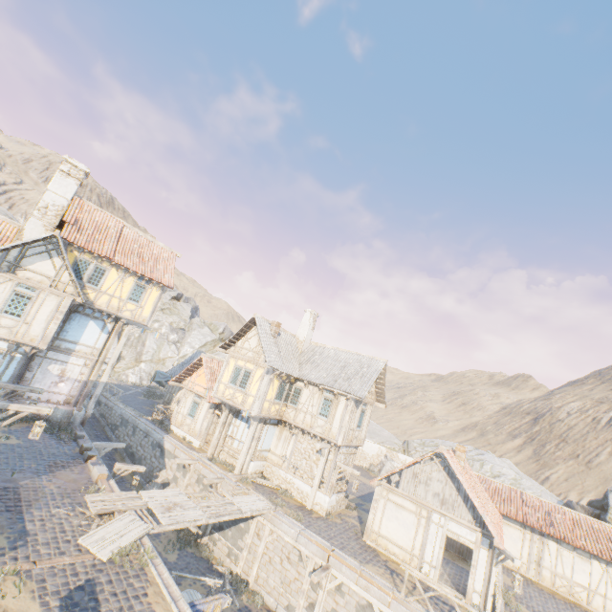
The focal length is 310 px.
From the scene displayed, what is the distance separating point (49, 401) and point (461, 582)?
961 inches

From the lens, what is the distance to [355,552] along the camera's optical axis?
1488 centimetres

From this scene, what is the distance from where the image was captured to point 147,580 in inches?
351

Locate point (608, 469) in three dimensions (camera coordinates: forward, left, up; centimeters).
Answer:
(4503, -4454, -2413)

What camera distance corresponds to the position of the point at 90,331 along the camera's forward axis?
1897 cm

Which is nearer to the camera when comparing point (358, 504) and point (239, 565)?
point (239, 565)

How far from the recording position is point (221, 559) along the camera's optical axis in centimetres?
1616

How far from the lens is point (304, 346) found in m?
24.0

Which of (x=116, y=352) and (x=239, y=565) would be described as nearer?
(x=239, y=565)

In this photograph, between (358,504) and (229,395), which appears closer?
(229,395)

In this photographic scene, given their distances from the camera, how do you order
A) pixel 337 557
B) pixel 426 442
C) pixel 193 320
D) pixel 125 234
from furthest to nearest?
pixel 193 320 > pixel 426 442 > pixel 125 234 > pixel 337 557

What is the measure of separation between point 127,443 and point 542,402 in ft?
295

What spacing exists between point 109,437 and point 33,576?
62.7 feet

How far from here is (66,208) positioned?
18.6 meters

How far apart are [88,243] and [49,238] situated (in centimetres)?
179

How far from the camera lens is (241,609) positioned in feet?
44.2

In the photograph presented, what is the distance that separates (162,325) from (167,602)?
167 ft

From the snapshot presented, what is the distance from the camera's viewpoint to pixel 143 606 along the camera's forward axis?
26.4 feet

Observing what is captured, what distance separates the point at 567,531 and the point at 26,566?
27285 millimetres

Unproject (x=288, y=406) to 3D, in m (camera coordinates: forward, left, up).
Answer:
(21.25, 1.23, -7.01)

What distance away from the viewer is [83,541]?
9477 mm

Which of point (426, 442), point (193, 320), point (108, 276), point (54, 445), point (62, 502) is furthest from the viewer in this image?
point (193, 320)

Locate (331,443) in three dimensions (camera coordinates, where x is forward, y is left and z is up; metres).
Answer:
(18.97, -1.57, -8.51)
